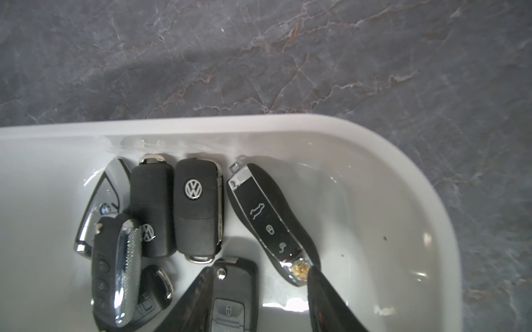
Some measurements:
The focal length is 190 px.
Does a 2 centimeters opening suffice to grasp the black three-button car key near (152, 176) across its width? Yes or no?
no
how far apart the black three-button car key near (152, 176) and the logo near (192, 186)
Tell me briefly.
Estimated: 3.2 centimeters.
